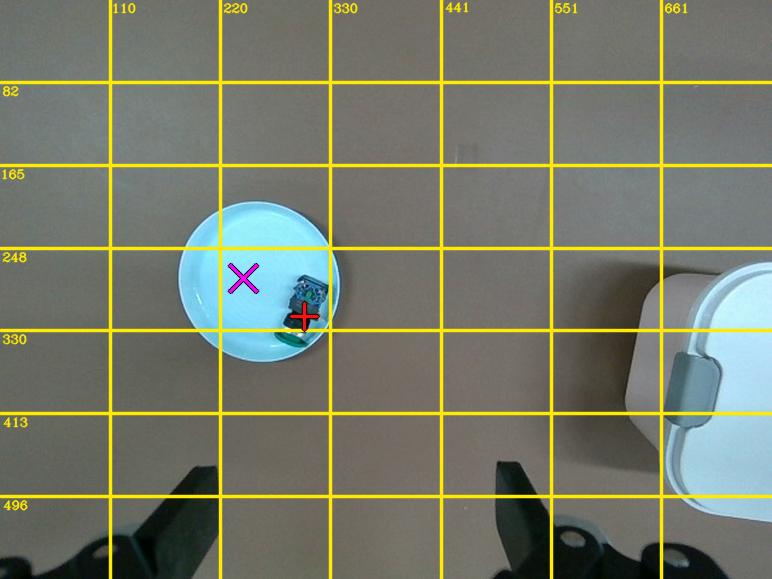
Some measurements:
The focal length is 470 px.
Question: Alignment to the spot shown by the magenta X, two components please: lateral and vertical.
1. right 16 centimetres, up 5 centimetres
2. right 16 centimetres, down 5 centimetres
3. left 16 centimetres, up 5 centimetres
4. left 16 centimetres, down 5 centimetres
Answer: 3. left 16 centimetres, up 5 centimetres

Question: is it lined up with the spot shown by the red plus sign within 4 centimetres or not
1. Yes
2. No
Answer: 2. No

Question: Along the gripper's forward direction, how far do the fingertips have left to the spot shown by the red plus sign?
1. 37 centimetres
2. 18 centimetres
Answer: 1. 37 centimetres

